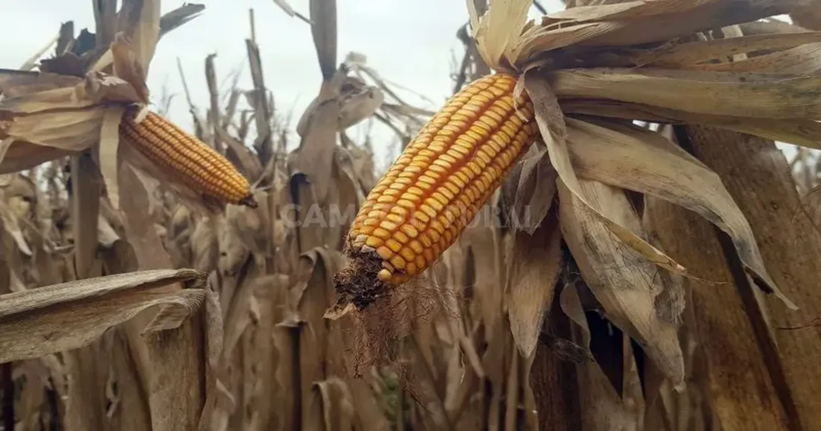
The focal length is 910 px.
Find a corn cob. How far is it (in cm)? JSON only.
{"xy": [434, 188], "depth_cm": 53.3}
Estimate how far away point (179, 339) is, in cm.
55.9
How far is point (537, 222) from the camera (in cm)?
59.5
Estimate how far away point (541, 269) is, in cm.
59.3
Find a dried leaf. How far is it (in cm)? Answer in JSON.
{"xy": [665, 180], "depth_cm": 55.7}
